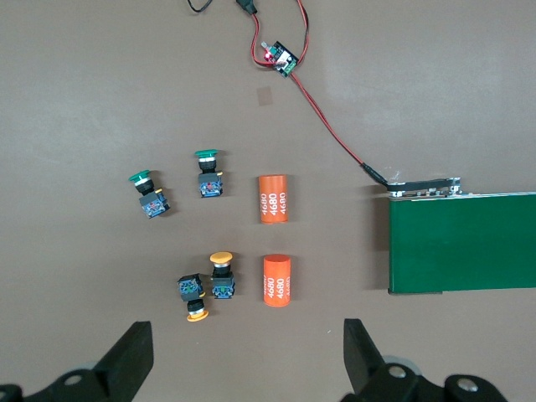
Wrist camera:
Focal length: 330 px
The side of the gripper that the orange cylinder located at (276, 263) is on is the right.
Lining up the fingers on the green cap located at (142, 175) means moving them 20.5 cm left and 7.8 cm up.
The gap from the gripper tips to the yellow cap located at (222, 257) is around 40.6 cm.
